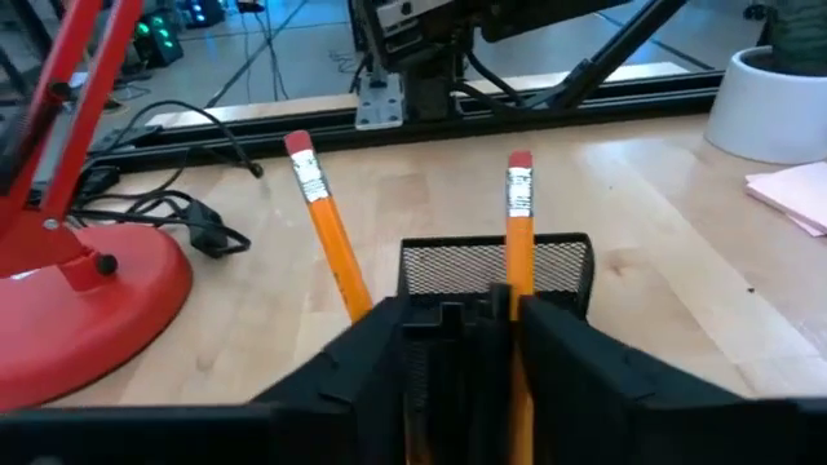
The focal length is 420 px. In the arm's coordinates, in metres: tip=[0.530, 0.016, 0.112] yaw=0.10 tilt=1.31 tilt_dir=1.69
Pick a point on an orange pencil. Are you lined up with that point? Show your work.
Orange pencil: pixel (520, 278)
Going straight down, the gripper lands at: (456, 320)
Offset right in the image ≈ 0.018 m
Offset up in the image ≈ 0.007 m
Image right, in the arm's axes = (cos(yaw), sin(yaw)) = (cos(0.10), sin(0.10)) = (0.995, 0.100)
Image up, in the arm's axes = (-sin(yaw), cos(yaw)) = (-0.100, 0.995)
Move = offset right × image right + offset up × image up = 0.018 × (0.995, 0.100) + 0.007 × (-0.100, 0.995) = (0.017, 0.009) m
Goal = tip + move = (0.530, 0.016) + (0.017, 0.009) = (0.547, 0.025) m
Distance to move = √(0.017² + 0.009²) = 0.019 m
Lined up (within 0.02 m)? 0.019 < 0.02, so yes
